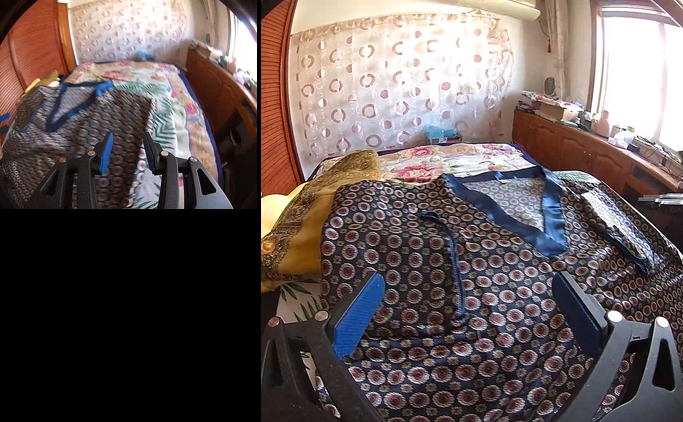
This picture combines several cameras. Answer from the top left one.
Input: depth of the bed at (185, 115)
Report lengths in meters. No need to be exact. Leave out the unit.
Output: 0.59
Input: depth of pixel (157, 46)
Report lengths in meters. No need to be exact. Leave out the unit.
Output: 1.59
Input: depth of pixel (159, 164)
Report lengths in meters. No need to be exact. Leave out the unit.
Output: 0.07
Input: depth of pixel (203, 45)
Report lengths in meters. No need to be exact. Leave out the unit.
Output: 0.97
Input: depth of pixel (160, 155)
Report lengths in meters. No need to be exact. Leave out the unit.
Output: 0.07
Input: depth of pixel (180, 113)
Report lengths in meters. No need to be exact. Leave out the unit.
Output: 0.61
